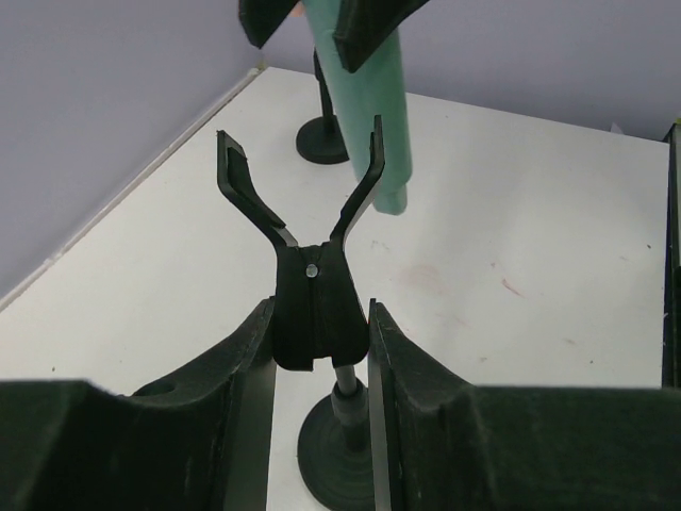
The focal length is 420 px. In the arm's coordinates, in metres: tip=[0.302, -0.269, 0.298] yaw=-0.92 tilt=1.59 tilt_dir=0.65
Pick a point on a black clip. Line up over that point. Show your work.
Black clip: at (317, 318)
Where the gripper would land: (325, 313)
Error right in the picture ≈ 0.000 m
Error up in the picture ≈ -0.014 m
Picture right, in the arm's axes = (cos(yaw), sin(yaw)) = (cos(-0.92), sin(-0.92)) = (0.606, -0.796)
Picture up, in the arm's axes = (-sin(yaw), cos(yaw)) = (0.796, 0.606)
Move = error right · picture right + error up · picture up = 0.000 · (0.606, -0.796) + (-0.014) · (0.796, 0.606) = (-0.011, -0.008) m
Goal = tip + move = (0.302, -0.269) + (-0.011, -0.008) = (0.291, -0.277) m
Distance to move = √((-0.011)² + (-0.008)²) = 0.014 m
Lined up before moving (within 0.02 m)? 0.014 < 0.02, so yes
